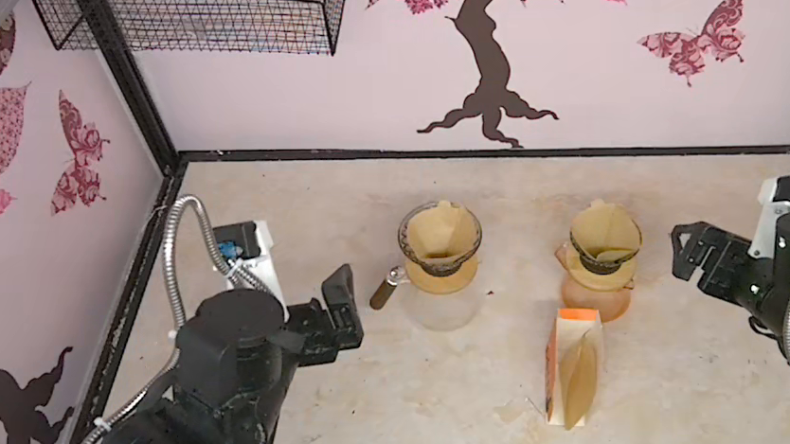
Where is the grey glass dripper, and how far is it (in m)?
(440, 264), 0.876 m
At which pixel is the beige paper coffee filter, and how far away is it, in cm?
(445, 227), 92.9 cm
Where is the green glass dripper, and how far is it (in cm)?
(611, 259), 95.2 cm
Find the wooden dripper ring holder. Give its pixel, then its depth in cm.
(443, 285), 91.6 cm
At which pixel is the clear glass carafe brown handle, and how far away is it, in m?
(436, 311), 1.025 m
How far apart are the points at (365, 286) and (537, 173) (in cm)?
38.8
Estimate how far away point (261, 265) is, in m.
0.583
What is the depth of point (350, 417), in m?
0.921
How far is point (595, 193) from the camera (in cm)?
117.7
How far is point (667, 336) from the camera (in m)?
0.995
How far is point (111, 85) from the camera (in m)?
1.089
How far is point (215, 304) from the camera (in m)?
0.492
